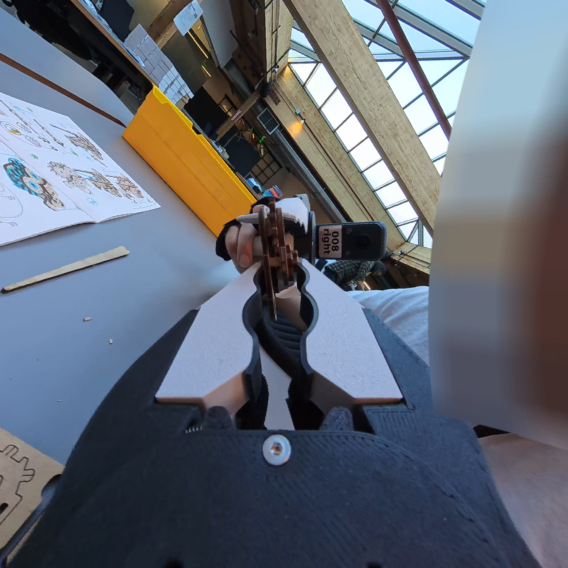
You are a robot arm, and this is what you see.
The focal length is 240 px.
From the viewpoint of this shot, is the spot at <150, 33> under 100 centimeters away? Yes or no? No.
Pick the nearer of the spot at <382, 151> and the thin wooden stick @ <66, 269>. the thin wooden stick @ <66, 269>
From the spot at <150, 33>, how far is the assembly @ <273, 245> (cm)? The distance is about 511.2 centimeters.
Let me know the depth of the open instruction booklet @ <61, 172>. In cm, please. Its depth is about 21.0 centimeters.
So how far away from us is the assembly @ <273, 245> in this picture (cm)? 12.5 centimeters or so.
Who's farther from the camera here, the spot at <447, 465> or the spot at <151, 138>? The spot at <151, 138>, it's more distant.
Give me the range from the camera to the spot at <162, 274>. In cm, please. The camera is 24.1 centimeters from the spot at <162, 274>.
